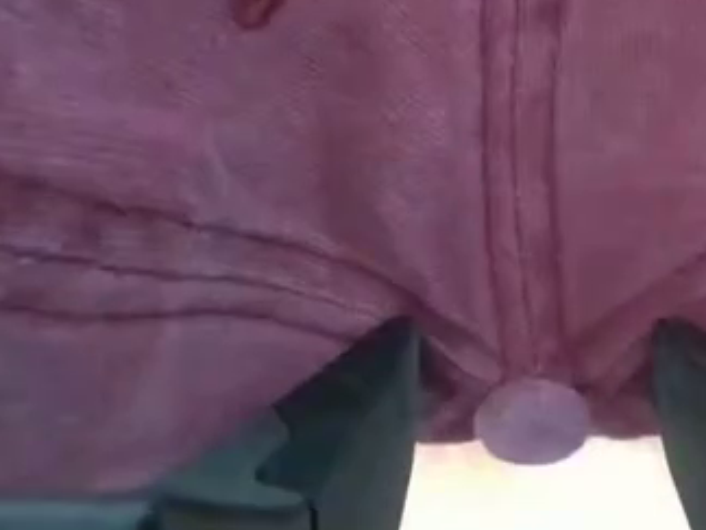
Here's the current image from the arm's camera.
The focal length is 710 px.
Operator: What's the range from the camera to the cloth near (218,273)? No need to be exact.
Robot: 4 in
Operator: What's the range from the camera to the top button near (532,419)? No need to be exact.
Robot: 4 in
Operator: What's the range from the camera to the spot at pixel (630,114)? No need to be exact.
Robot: 4 in
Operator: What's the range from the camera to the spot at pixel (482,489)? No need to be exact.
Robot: 5 in
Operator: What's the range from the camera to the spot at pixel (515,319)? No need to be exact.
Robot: 4 in
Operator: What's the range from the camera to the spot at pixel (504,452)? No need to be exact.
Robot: 4 in
